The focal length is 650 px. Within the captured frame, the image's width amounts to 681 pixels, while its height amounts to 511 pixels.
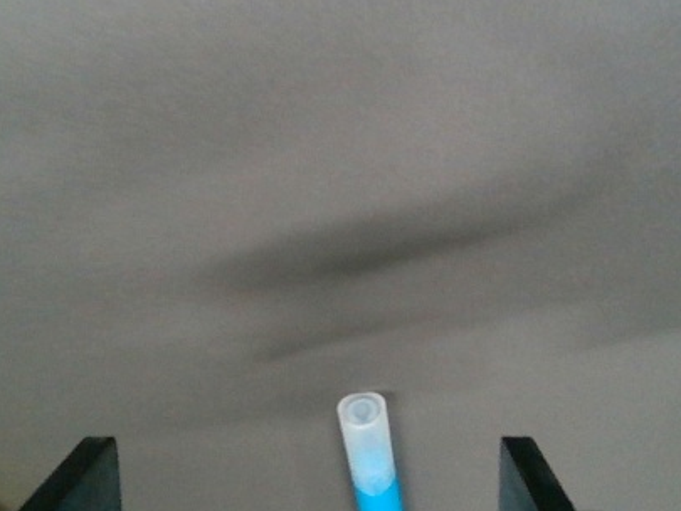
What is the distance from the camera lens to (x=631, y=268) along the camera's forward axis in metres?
0.186

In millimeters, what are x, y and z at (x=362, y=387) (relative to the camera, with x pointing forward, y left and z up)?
(209, -7, -42)

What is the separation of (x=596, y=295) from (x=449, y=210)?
5.5 cm

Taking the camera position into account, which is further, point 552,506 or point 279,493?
point 279,493

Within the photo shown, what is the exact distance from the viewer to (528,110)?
15.7 cm

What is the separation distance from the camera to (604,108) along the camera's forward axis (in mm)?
158

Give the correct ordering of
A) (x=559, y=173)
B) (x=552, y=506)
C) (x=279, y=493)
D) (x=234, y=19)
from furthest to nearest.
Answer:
(x=279, y=493), (x=559, y=173), (x=234, y=19), (x=552, y=506)

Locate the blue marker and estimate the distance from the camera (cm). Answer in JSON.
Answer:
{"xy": [377, 508], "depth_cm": 23.1}

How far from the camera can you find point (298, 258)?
180 millimetres

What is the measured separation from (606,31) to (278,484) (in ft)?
0.593

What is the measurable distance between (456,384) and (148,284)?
0.329ft

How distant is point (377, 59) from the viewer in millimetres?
149

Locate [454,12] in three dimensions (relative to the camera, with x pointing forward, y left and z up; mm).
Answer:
(143, -26, 54)

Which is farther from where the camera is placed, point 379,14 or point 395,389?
point 395,389

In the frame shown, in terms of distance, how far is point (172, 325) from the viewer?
19.2 cm

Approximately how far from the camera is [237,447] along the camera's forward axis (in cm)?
22.4

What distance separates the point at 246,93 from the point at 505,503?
0.110m

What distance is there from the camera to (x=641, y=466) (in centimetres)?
23.7
